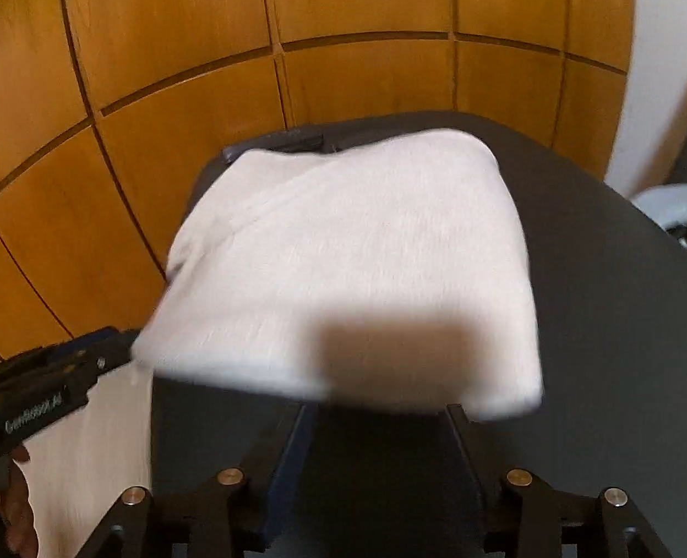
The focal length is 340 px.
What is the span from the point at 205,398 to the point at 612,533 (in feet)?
0.583

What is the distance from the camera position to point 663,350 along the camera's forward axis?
0.432 feet

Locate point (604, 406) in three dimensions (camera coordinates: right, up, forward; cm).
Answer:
(12.4, -5.8, 11.9)

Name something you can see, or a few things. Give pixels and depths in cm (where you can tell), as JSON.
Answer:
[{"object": "dark round table", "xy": [620, 322], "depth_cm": 15.4}, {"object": "folded white garment", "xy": [352, 267]}]

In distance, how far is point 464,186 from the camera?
0.810 feet

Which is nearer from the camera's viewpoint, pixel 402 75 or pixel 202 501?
pixel 202 501

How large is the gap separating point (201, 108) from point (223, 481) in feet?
2.168

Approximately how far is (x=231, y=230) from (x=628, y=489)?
0.280 m

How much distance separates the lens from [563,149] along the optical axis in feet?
2.925

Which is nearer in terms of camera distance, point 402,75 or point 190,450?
point 190,450

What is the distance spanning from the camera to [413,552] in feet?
0.305

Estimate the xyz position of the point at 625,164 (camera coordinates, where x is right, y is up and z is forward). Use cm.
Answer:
(102.3, 47.7, 89.0)

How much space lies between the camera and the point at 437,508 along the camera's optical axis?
0.345 feet

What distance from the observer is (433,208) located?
0.766 ft

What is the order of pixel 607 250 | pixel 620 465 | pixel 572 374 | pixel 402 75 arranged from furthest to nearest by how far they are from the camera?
pixel 402 75 → pixel 607 250 → pixel 572 374 → pixel 620 465

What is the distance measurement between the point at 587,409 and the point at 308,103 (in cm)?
67.5

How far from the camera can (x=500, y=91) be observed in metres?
0.712

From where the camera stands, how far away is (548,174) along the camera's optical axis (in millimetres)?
310
